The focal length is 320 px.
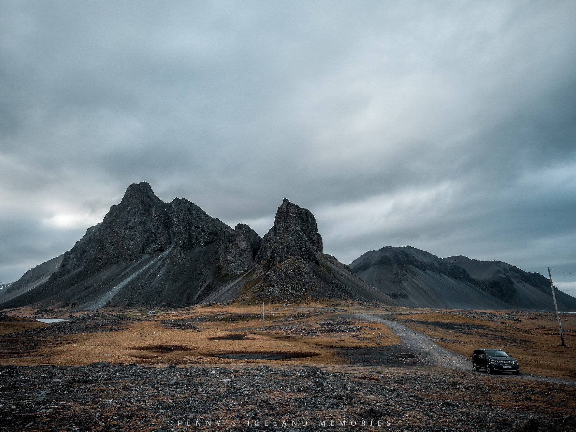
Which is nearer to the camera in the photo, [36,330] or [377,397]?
[377,397]

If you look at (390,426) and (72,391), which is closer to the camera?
(390,426)

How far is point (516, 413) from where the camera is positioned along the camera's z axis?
14910 millimetres

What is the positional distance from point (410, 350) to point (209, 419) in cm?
3764

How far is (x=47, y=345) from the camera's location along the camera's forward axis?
1918 inches

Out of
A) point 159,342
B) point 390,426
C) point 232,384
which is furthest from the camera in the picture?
point 159,342

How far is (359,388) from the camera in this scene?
64.5ft

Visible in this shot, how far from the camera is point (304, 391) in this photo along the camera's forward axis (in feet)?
59.7

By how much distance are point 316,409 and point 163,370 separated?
17802 millimetres

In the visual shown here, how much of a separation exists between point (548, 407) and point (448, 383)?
7.04 meters

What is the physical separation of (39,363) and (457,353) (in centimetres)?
4883

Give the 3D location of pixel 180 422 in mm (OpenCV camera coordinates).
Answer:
(-4326, 8321, 12535)

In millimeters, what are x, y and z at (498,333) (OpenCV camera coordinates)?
(42061, 23962, 64909)

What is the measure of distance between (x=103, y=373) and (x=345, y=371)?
65.5 ft

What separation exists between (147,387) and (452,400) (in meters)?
17.6

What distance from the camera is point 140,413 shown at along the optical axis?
44.3 feet

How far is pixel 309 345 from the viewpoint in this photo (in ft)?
171

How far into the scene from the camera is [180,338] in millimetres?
61191

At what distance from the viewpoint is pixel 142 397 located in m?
16.5

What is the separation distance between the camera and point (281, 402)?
52.2ft

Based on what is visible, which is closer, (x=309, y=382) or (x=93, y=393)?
(x=93, y=393)

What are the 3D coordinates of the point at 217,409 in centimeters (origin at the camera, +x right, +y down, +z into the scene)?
(-326, 895, 1446)

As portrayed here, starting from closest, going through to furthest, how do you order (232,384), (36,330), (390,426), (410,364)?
(390,426)
(232,384)
(410,364)
(36,330)
